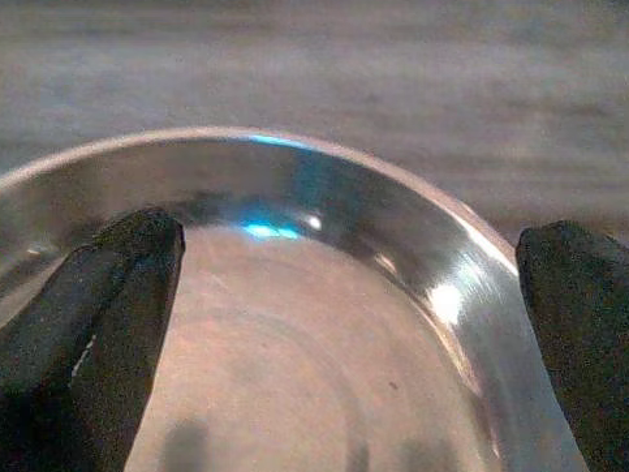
(1) Estimate the camera's range to the spot at x=560, y=9. [m]
Solution: 0.282 m
(2) Find the distance between the spot at x=380, y=266 and the camera. [m]
Solution: 0.153 m
(3) Give the range difference of the spot at x=429, y=120 relative to the spot at x=475, y=412. [m]
Solution: 0.072 m
(4) Of the spot at x=604, y=237 and the spot at x=73, y=342, which sits deeper in the scene?
Solution: The spot at x=604, y=237
(5) is the spot at x=81, y=200 closer than 0.1 m to the camera
Reply YES or NO.
Solution: NO
(6) Using depth, how far is the spot at x=475, y=412 from the spot at x=429, y=120, in m?
Solution: 0.113 m
